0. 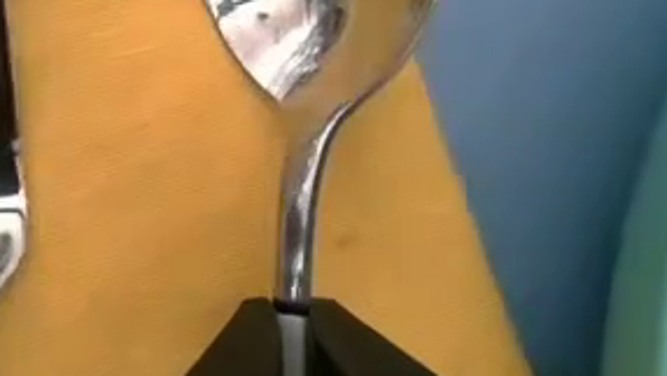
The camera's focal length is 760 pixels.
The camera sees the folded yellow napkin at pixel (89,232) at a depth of 107 millimetres.
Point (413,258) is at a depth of 129 millimetres.
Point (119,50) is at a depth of 110 millimetres.
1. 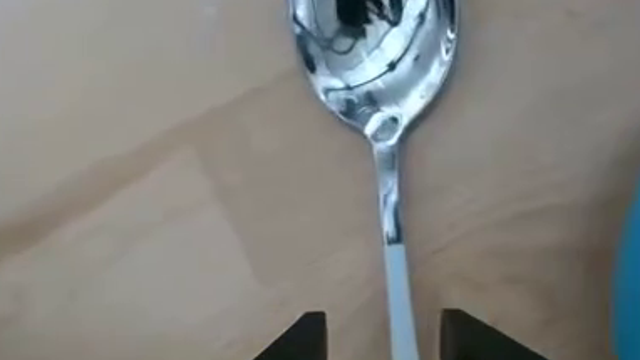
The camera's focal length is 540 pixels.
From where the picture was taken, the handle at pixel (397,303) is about 135 millimetres away.
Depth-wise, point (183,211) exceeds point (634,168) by 30 millimetres.
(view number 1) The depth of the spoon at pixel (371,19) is 141 millimetres.
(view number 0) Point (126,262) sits 109 millimetres from the camera.
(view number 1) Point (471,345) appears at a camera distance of 85 millimetres.
